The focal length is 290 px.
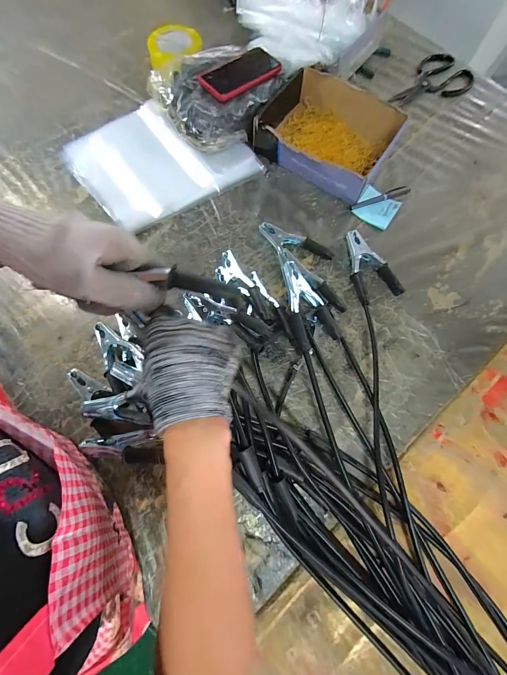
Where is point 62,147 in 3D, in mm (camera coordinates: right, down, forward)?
(-402, -402, 612)

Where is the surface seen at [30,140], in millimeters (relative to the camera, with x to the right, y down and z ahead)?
(-483, -427, 627)

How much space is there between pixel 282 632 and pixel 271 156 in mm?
811

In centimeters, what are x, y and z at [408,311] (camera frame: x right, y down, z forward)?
(28.0, -4.8, 52.4)

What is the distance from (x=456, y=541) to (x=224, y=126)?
0.808 metres

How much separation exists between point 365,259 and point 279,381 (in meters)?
0.282

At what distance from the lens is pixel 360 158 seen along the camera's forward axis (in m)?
0.592

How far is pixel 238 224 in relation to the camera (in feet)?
1.865

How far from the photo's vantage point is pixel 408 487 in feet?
1.473

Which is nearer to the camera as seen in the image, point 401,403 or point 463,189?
point 401,403

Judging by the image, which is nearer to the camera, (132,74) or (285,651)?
(285,651)

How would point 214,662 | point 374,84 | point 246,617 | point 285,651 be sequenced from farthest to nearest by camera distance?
point 374,84 → point 285,651 → point 246,617 → point 214,662

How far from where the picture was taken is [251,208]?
577mm

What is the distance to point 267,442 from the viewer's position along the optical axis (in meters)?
0.431

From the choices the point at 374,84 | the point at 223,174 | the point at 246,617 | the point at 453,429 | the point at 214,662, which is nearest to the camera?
the point at 214,662

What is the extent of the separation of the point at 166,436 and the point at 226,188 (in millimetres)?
529

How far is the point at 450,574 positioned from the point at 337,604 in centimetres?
16.9

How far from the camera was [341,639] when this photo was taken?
398mm

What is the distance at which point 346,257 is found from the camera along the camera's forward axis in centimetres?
54.7

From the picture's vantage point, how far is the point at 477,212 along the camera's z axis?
579 millimetres

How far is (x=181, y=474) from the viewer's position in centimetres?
21.0

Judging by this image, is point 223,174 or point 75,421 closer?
point 75,421

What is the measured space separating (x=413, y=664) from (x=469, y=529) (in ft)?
0.636
